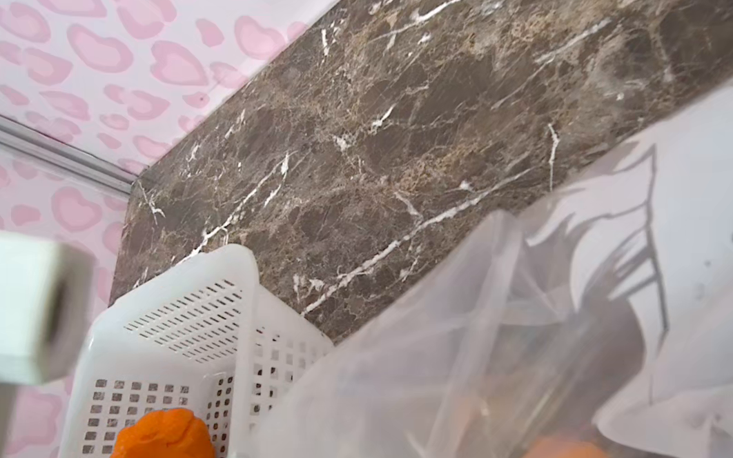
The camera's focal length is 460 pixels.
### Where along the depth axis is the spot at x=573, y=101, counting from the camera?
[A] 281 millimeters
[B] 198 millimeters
A

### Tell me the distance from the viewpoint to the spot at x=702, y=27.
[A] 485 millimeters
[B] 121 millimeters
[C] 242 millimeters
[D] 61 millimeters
C

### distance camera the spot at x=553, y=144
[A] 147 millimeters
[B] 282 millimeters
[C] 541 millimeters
B

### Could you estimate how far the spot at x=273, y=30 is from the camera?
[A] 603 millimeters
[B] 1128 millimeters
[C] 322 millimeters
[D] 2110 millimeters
A

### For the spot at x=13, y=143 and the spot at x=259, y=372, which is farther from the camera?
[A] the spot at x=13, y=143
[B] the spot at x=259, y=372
A

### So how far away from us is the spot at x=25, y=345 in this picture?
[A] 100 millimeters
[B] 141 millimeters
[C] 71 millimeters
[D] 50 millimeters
A

